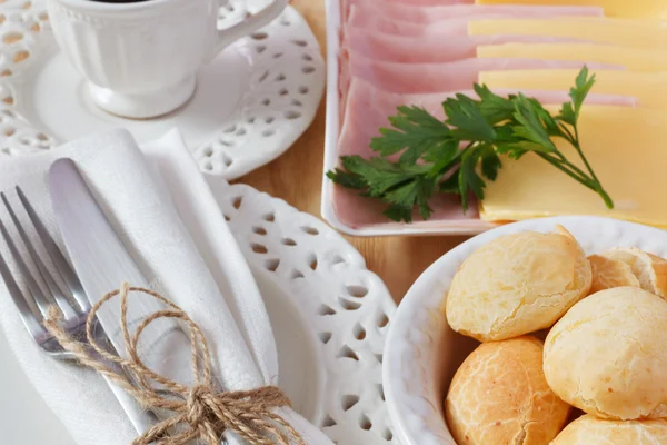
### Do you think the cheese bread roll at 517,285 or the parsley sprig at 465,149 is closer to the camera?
the cheese bread roll

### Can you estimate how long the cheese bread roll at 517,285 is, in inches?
1.9 in

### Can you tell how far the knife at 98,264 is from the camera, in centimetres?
45.6 cm

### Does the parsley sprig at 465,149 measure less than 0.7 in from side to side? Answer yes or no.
no

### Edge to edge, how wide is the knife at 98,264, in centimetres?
2.0 cm

